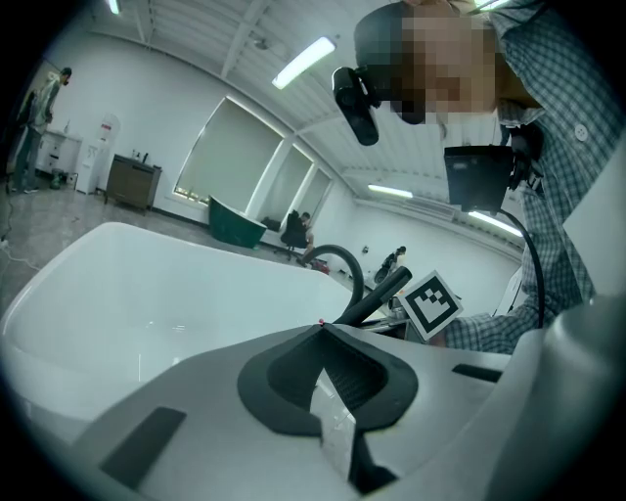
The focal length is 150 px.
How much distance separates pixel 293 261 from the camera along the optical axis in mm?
3600

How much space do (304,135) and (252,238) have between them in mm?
2655

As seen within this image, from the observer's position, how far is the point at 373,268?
4.496 meters

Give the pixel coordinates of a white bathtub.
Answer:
(147,284)

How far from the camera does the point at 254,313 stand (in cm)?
91.1

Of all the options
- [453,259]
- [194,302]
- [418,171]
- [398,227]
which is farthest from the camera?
[398,227]

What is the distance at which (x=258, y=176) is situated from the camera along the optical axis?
3.127 meters

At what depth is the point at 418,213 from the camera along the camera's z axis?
3.556 metres

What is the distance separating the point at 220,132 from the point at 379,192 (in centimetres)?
446.0

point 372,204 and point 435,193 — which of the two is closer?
point 435,193

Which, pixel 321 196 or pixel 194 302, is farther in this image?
pixel 321 196

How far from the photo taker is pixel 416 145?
1.961 meters

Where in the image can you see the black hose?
(357, 278)

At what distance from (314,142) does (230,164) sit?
2.038m

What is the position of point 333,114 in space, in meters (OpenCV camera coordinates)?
(0.275, -2.459, 2.122)

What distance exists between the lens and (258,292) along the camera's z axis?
3.030 feet

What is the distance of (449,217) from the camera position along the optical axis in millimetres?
2843

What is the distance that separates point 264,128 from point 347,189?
3.111m

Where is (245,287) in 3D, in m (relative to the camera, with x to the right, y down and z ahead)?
(-0.451, 0.236, 0.856)
